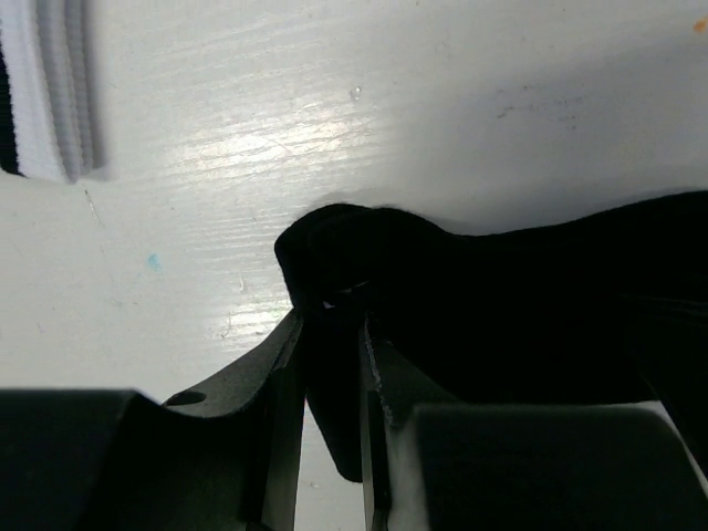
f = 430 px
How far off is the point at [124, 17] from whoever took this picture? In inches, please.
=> 6.1
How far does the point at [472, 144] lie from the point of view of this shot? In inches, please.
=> 5.9
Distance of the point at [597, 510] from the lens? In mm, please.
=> 30
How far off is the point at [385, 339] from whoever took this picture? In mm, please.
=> 120
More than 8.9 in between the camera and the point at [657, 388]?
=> no
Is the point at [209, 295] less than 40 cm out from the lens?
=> yes
